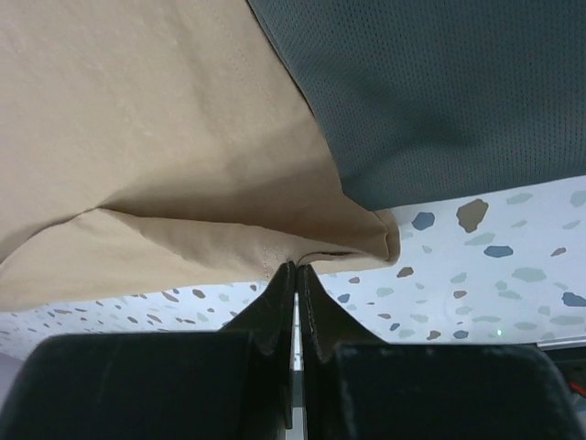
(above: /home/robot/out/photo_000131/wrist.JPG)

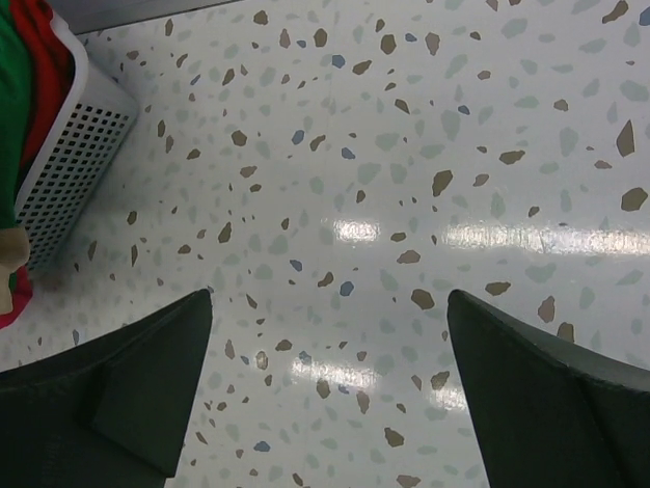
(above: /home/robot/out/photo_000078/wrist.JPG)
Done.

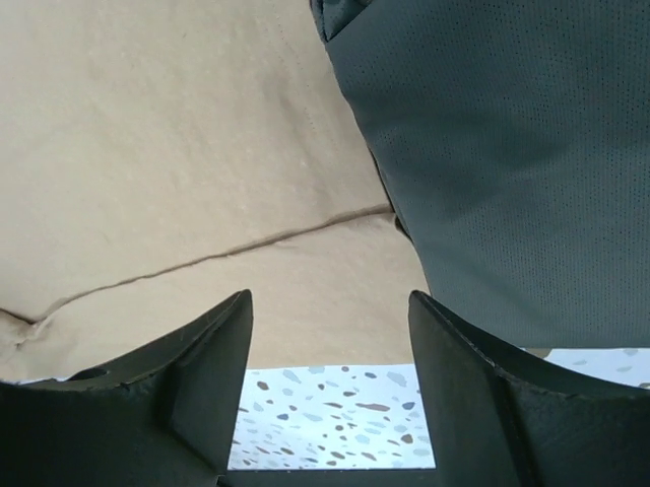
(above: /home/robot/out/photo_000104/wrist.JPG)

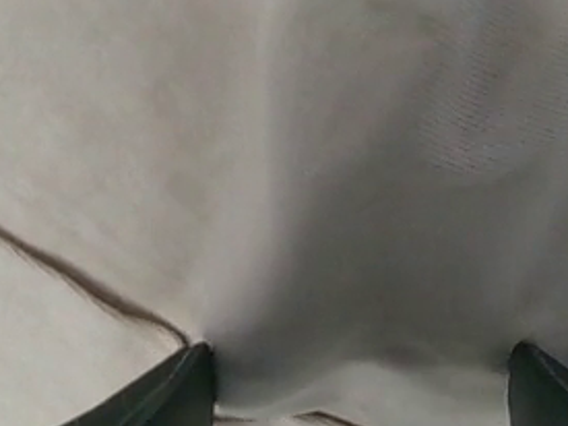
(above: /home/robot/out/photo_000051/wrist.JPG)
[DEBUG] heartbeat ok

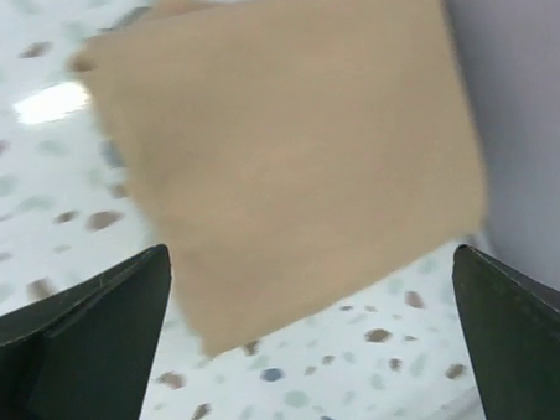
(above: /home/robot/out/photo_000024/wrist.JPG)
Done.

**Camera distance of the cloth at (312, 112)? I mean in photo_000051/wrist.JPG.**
4.9 in

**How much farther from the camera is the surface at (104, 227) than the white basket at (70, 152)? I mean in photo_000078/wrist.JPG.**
3.0 in

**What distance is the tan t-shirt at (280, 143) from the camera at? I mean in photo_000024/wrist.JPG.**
11.8 in

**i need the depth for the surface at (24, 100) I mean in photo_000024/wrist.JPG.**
12.2 in

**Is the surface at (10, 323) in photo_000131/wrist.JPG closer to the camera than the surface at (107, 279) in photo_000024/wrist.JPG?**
No

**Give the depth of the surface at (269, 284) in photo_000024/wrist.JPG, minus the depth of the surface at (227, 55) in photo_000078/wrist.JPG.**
-5.3 in

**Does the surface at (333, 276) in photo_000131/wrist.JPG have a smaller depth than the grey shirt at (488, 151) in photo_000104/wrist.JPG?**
No

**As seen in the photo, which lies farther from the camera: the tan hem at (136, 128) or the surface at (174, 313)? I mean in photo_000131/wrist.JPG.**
The surface at (174, 313)

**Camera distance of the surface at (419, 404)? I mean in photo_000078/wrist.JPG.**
13.8 in

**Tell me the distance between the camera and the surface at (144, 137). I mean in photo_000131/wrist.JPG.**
7.8 in

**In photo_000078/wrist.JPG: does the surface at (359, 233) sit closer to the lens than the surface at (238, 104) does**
Yes

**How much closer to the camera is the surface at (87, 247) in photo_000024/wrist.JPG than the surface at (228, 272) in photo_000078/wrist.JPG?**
4.0 in

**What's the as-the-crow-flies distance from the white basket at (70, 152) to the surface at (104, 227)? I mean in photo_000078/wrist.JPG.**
4.3 in

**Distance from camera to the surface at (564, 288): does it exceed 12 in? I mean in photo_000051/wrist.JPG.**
No

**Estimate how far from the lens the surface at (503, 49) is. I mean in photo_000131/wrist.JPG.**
4.1 in

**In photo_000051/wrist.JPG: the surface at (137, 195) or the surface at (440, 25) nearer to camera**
The surface at (440, 25)

